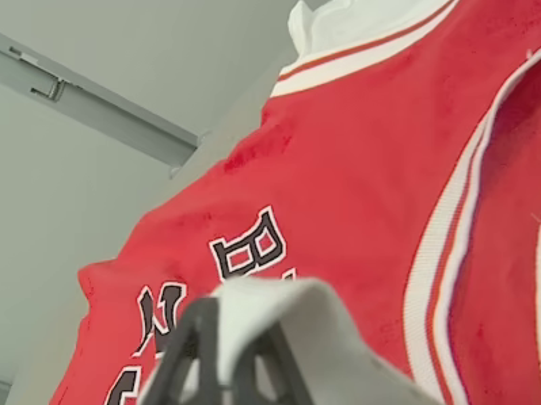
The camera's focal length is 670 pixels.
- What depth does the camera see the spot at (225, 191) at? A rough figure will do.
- Approx. 13 inches
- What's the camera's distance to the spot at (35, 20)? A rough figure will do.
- Approx. 29 inches
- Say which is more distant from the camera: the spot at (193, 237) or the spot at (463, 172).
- The spot at (193, 237)
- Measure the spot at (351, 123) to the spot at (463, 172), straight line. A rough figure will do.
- Approx. 3 inches
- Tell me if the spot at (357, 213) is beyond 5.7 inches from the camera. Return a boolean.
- True
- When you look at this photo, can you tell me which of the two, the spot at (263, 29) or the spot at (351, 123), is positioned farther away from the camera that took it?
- The spot at (263, 29)
